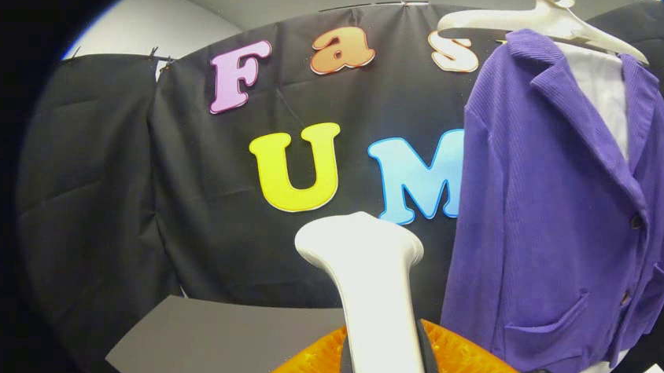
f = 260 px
| range to the grey table at <207, 349> (cm) | 28 |
| the purple jacket at <555, 212> compared to the garment steamer at <377, 315>, nearer | garment steamer |
| the surface at <275, 89> distance to camera (cm) | 84 |
| camera-to-surface at <475, 334> distance (cm) | 23 |
| depth of the surface at <503, 174> (cm) | 21 |
| the surface at <444, 120> observed depth (cm) | 74 |
| nearest to cam (the surface at <329, 144>|the surface at <511, 307>) | surface at <511, 307> |
| camera range to the surface at <438, 371> (cm) | 7 |
